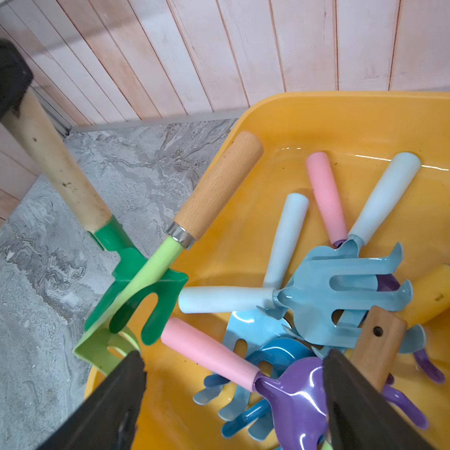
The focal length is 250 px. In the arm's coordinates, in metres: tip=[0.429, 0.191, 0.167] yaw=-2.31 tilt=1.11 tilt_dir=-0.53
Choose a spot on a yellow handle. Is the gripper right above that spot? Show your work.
Yellow handle: pixel (26, 120)
Going straight down, the gripper lands at: (296, 386)
Error right in the image ~ -0.070 m
Error up in the image ~ 0.083 m
Image right, in the arm's axes = (cos(yaw), sin(yaw)) = (cos(-2.31), sin(-2.31)) = (-0.674, -0.739)
Image up, in the arm's axes = (-sin(yaw), cos(yaw)) = (0.739, -0.674)
Move = error right * image right + error up * image up = -0.070 * (-0.674, -0.739) + 0.083 * (0.739, -0.674) = (0.109, -0.004) m
Goal = tip + move = (0.429, 0.191) + (0.109, -0.004) = (0.538, 0.187) m
Length of the move = sqrt(0.109**2 + (-0.004)**2) = 0.109 m
Lined up (within 0.02 m)? 0.109 >= 0.02, so no
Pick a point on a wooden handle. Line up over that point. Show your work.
Wooden handle: pixel (224, 177)
Going straight down, the gripper lands at: (296, 386)
Error right in the image ~ -0.005 m
Error up in the image ~ 0.085 m
Image right, in the arm's axes = (cos(yaw), sin(yaw)) = (cos(-2.31), sin(-2.31)) = (-0.674, -0.739)
Image up, in the arm's axes = (-sin(yaw), cos(yaw)) = (0.739, -0.674)
Move = error right * image right + error up * image up = -0.005 * (-0.674, -0.739) + 0.085 * (0.739, -0.674) = (0.066, -0.054) m
Goal = tip + move = (0.429, 0.191) + (0.066, -0.054) = (0.495, 0.137) m
Length of the move = sqrt(0.066**2 + (-0.054)**2) = 0.085 m
Lined up to begin with (within 0.02 m)? 0.085 >= 0.02, so no
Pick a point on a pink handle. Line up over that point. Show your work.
Pink handle: pixel (183, 338)
Going straight down, the gripper lands at: (296, 386)
Error right in the image ~ -0.099 m
Error up in the image ~ 0.038 m
Image right, in the arm's axes = (cos(yaw), sin(yaw)) = (cos(-2.31), sin(-2.31)) = (-0.674, -0.739)
Image up, in the arm's axes = (-sin(yaw), cos(yaw)) = (0.739, -0.674)
Move = error right * image right + error up * image up = -0.099 * (-0.674, -0.739) + 0.038 * (0.739, -0.674) = (0.095, 0.048) m
Goal = tip + move = (0.429, 0.191) + (0.095, 0.048) = (0.524, 0.239) m
Length of the move = sqrt(0.095**2 + 0.048**2) = 0.106 m
Lined up to begin with (within 0.02 m)? 0.106 >= 0.02, so no
